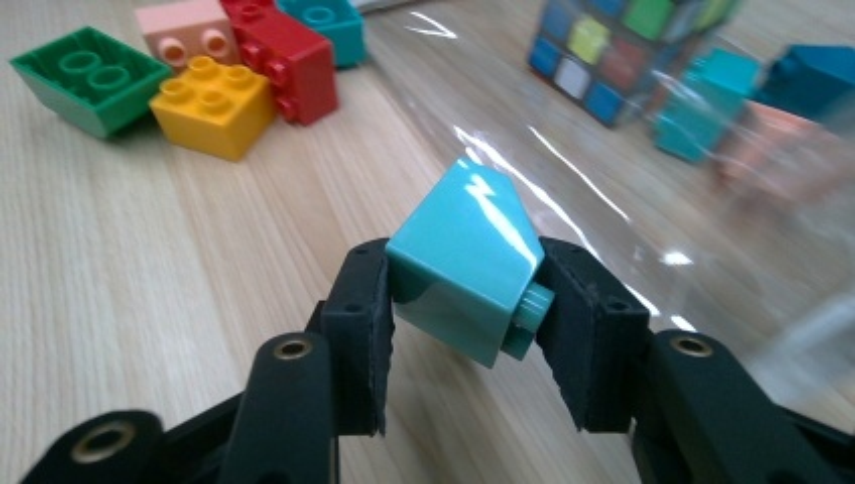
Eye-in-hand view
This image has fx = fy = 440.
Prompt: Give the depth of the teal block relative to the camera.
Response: 7.7 centimeters

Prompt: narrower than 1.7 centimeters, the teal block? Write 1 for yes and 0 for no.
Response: 0

